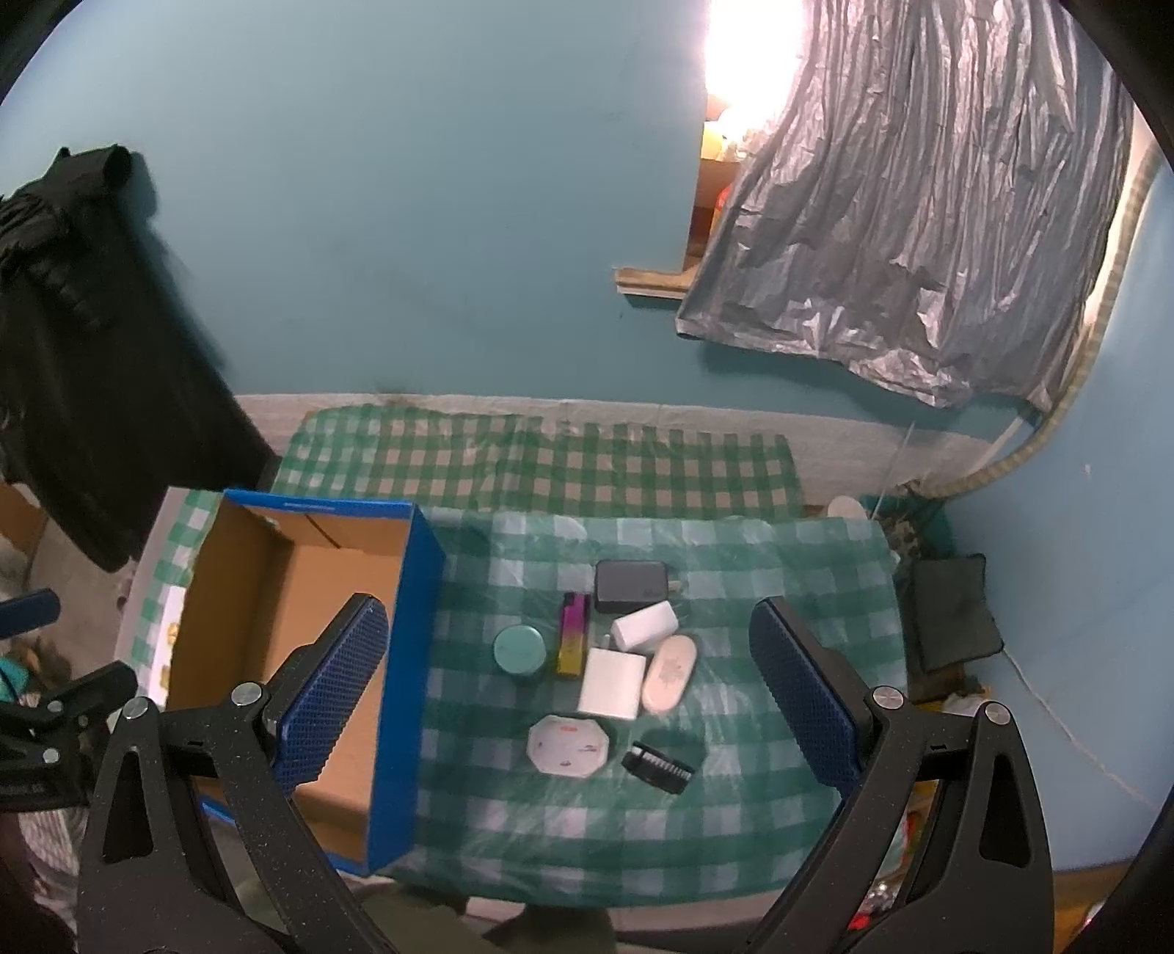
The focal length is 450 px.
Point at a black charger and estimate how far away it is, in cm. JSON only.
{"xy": [629, 585], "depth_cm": 39.6}
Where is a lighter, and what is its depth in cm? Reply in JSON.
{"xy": [573, 644], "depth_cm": 39.5}
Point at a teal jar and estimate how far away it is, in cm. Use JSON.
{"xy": [519, 650], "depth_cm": 34.1}
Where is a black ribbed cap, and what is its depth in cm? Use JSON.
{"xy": [657, 767], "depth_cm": 29.2}
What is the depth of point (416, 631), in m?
0.355
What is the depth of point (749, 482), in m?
0.883
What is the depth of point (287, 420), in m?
1.073
